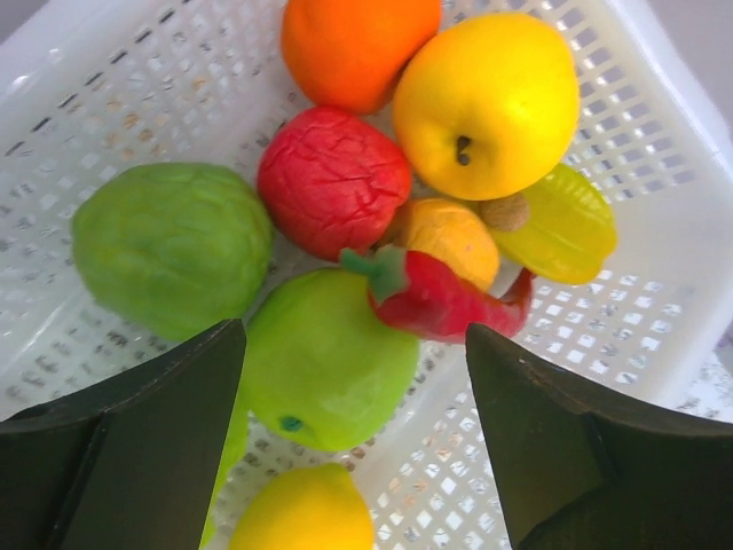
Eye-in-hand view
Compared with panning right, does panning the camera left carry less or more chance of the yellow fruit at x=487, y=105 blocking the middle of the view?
Less

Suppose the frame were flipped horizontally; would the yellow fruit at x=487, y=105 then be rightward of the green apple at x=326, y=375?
No

